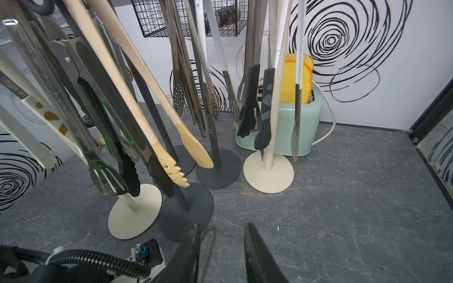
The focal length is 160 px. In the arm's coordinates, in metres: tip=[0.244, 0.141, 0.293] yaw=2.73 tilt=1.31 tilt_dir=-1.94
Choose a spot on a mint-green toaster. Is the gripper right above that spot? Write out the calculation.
Mint-green toaster: pixel (306, 127)
Where the gripper would land: below the image
Gap right in the image ≈ 0.185 m
Gap up in the image ≈ 0.284 m
Image right, in the arm's axes = (cos(yaw), sin(yaw)) = (cos(2.73), sin(2.73)) = (-0.916, 0.400)
Image up, in the arm's axes = (-sin(yaw), cos(yaw)) = (-0.400, -0.916)
Move = gap right × image right + gap up × image up = 0.185 × (-0.916, 0.400) + 0.284 × (-0.400, -0.916) = (-0.283, -0.186) m
Target = tip + move = (0.244, 0.141) + (-0.283, -0.186) = (-0.039, -0.045) m
Length of the move = √((-0.283)² + (-0.186)²) = 0.339 m
Lined up (within 0.02 m)? 0.339 ≥ 0.02, so no
